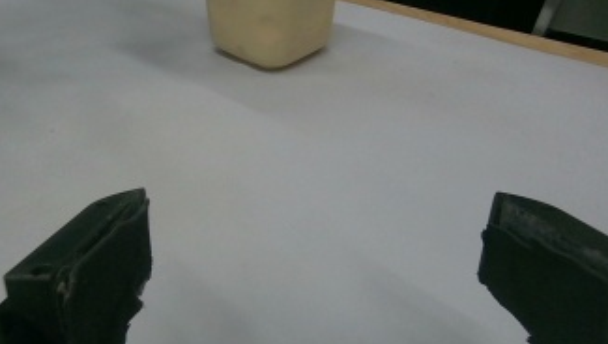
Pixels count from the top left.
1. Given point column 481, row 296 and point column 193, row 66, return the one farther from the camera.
point column 193, row 66
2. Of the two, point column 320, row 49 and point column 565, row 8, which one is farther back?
point column 565, row 8
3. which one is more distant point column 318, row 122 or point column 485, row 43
point column 485, row 43
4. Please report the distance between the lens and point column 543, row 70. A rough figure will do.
~34 centimetres
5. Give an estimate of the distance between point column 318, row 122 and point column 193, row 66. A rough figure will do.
~12 centimetres
